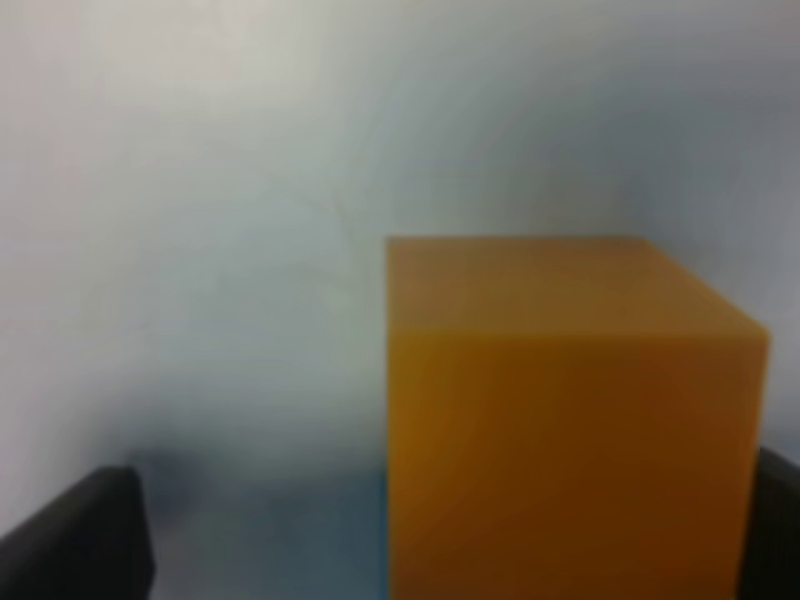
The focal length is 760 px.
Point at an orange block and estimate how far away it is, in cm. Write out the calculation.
Position in the image: (564, 413)
Endpoints: (389, 418), (758, 418)
Span in pixels = 758 - 389 = 369 px
Physical span ≈ 4.3 cm
Depth = focal length · physical span / span in pixels = 760 · 4.3 / 369 = 8.9 cm
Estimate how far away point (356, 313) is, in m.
0.119
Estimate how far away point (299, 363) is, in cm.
12.2
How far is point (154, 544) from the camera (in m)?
0.129
